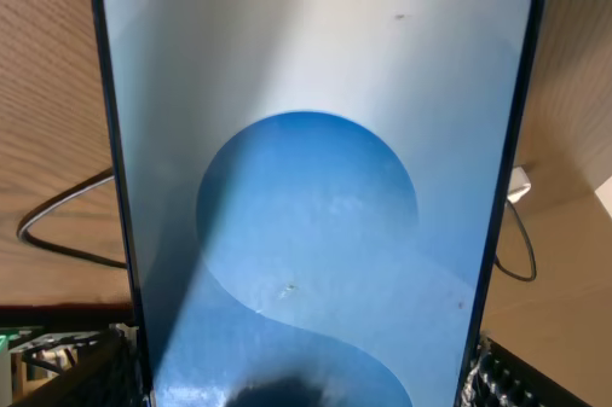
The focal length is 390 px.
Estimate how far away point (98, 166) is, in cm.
22.0
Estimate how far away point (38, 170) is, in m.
0.208
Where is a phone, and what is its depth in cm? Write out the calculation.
Position in the image: (316, 115)
Endpoints: (121, 217), (501, 217)
Span in pixels = 501 - 121 = 380 px
Actual span ≈ 7.6 cm
Distance = focal length * actual span / span in pixels = 390 * 7.6 / 380 = 7.8 cm
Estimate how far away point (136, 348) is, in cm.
8.9
